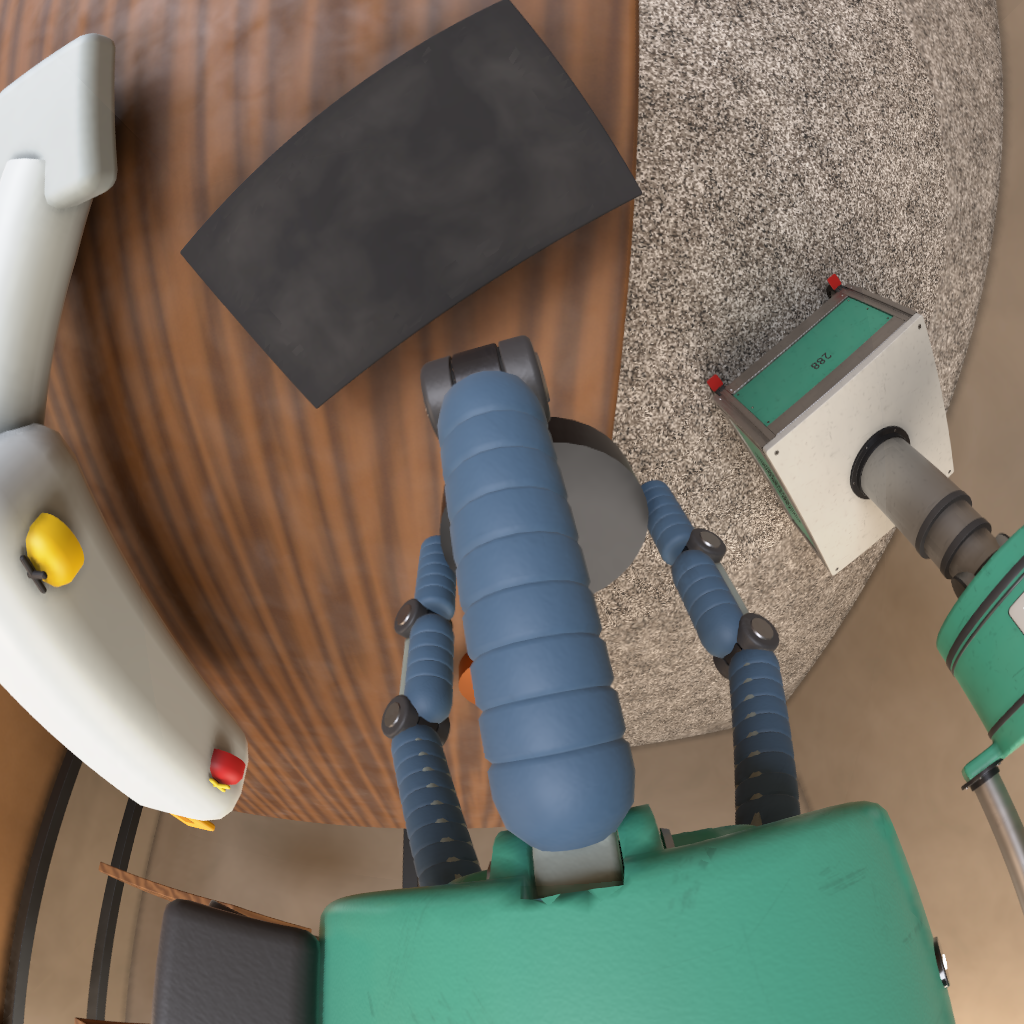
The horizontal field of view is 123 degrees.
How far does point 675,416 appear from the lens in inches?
44.60

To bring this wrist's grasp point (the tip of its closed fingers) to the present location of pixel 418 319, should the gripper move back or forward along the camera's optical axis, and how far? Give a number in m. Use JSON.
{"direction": "forward", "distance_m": 0.061}

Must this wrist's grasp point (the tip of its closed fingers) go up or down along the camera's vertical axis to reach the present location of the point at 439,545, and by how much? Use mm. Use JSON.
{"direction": "down", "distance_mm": 25}

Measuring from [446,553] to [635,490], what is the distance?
0.07 meters

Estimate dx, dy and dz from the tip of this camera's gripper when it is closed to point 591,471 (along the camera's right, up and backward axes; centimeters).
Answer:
(2.0, 0.3, 1.2)

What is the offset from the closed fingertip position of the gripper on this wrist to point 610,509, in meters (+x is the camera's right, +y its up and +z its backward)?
(0.029, -0.010, 0.002)

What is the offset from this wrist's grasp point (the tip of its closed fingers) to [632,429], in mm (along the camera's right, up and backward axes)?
(292, 194, -973)

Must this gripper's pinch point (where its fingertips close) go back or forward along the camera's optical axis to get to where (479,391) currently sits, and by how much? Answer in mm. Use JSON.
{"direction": "back", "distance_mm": 113}

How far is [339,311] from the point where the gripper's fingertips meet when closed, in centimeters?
14.9

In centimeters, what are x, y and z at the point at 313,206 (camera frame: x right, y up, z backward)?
(-10.1, 15.5, -19.3)

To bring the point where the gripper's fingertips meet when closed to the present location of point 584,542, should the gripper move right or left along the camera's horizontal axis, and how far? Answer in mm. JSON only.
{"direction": "right", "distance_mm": 20}

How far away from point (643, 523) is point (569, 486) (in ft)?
0.12

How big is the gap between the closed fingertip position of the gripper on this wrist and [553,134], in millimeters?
174

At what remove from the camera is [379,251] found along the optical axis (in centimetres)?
21.2

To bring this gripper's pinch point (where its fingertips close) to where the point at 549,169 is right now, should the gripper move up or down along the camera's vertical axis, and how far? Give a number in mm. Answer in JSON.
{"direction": "up", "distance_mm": 158}

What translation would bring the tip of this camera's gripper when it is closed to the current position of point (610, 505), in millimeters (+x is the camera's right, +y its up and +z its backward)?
(29, -9, 3)

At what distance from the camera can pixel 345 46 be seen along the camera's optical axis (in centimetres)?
16.7

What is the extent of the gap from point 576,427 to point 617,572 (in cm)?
6.5

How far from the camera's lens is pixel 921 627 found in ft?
4.25

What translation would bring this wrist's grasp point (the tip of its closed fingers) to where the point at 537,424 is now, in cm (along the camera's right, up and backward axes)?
(-0.4, 0.0, 11.3)
